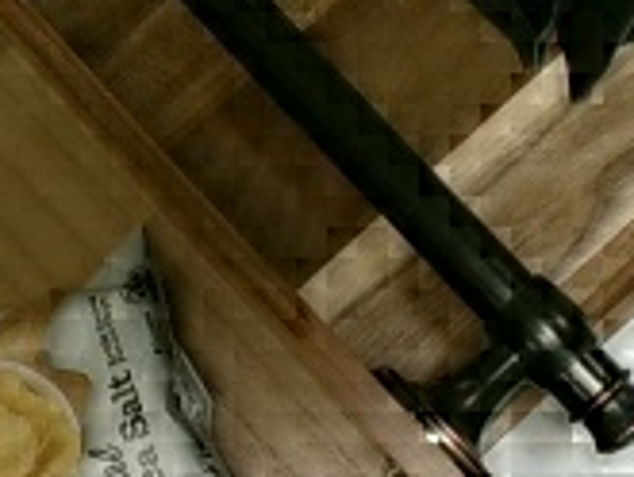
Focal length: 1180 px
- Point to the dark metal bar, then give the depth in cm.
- 363,151, 37.8 cm
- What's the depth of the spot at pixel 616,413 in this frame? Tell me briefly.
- Maybe 35.8 cm.
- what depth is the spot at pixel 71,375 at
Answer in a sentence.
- It's about 37.8 cm away.
